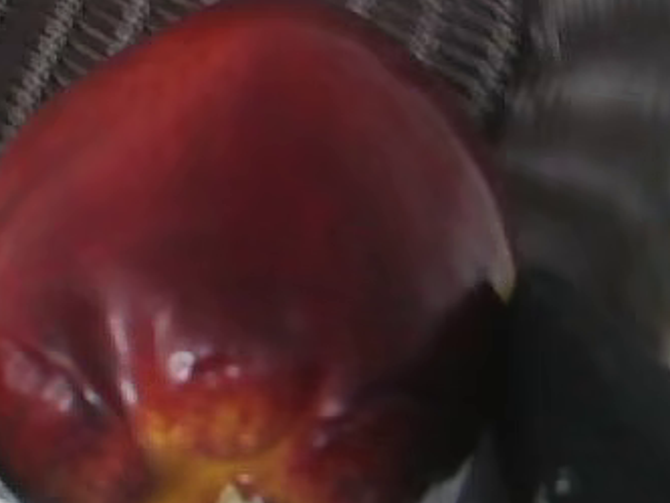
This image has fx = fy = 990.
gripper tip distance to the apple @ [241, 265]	1.2 in.
